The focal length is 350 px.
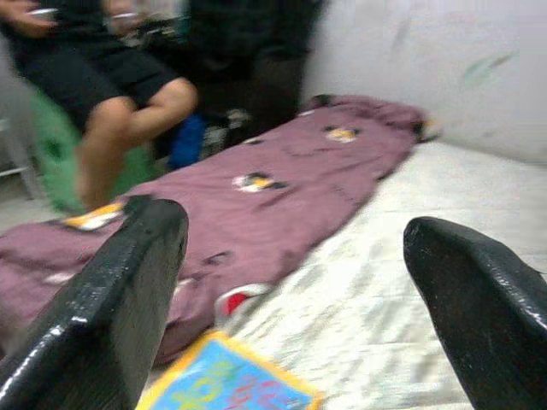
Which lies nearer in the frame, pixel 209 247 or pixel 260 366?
pixel 260 366

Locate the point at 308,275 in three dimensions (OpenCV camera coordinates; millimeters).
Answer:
(63, 131, 640)

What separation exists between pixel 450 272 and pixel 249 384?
433 mm

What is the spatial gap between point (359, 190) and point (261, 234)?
0.324m

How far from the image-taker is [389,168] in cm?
101.6

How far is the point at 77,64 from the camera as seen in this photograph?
0.983m

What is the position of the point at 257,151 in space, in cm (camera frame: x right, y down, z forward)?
(-5.0, -16.1, 105.5)

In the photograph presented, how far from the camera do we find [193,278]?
54.2cm

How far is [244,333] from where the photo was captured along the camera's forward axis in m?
0.526

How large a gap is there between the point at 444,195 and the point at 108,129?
0.943 meters

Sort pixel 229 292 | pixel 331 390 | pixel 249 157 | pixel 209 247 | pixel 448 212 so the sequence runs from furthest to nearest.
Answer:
1. pixel 249 157
2. pixel 448 212
3. pixel 209 247
4. pixel 229 292
5. pixel 331 390

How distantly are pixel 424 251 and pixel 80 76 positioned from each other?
1118mm

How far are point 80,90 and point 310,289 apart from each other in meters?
0.838

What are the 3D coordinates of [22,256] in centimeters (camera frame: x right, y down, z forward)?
(-42.1, 8.8, 57.8)

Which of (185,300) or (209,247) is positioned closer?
(185,300)

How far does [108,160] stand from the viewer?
1026 millimetres

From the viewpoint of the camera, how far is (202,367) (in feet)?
1.501

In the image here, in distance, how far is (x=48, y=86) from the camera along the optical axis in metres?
0.974

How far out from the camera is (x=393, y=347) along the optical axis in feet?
1.687

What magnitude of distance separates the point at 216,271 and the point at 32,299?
0.914ft

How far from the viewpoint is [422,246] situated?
0.092m

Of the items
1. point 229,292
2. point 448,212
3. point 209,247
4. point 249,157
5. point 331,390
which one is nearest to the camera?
point 331,390
